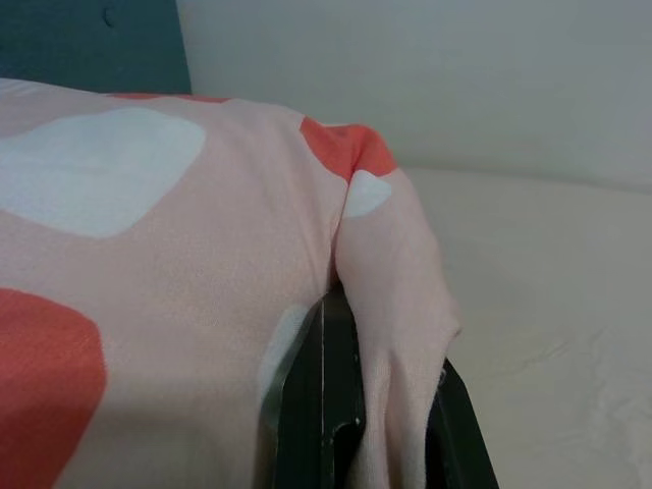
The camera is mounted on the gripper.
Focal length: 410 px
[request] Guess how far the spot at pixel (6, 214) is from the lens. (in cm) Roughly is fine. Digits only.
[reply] 7
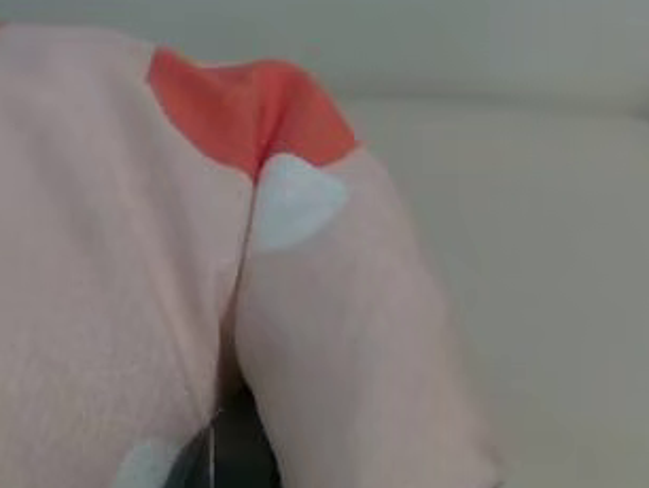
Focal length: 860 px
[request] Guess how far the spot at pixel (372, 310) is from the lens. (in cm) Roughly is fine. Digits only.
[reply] 10
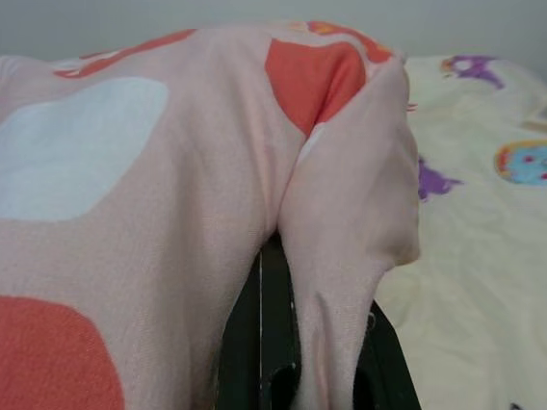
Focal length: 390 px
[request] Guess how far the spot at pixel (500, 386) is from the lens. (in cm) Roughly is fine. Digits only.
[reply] 28
